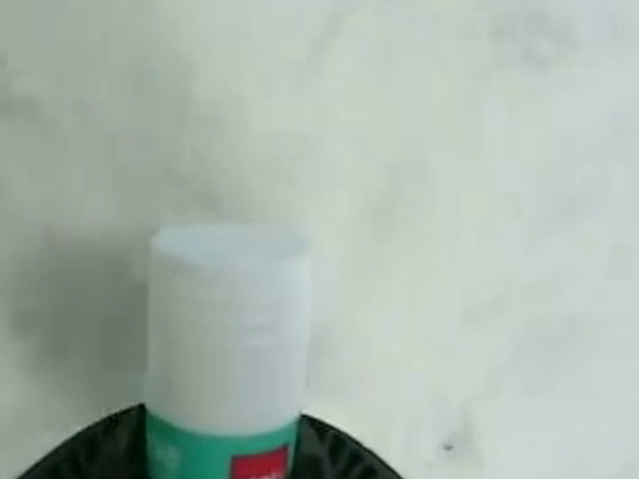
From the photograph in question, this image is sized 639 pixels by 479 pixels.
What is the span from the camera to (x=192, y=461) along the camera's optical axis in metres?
0.11

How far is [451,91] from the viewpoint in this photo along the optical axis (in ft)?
0.46

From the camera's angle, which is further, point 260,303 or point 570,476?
point 570,476

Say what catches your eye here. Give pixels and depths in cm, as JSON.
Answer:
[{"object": "green glue stick", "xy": [224, 350], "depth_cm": 11.1}]

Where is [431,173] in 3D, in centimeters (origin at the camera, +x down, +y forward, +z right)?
(-1.0, 14.0, 1.8)

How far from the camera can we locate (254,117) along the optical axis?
0.441 ft

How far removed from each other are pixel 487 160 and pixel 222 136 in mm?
43

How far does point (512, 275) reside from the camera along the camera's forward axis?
0.14 metres

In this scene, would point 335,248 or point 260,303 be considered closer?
point 260,303

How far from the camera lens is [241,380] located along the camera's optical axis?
0.11m

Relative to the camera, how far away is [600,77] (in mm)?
142

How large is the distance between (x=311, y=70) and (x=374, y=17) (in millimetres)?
12

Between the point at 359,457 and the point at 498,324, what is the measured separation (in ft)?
0.13

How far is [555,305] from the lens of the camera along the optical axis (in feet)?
0.48

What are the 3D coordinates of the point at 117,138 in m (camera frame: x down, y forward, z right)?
(-0.016, 0.131, -0.031)

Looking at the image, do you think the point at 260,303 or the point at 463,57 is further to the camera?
the point at 463,57

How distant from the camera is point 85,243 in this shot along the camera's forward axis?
0.13 m
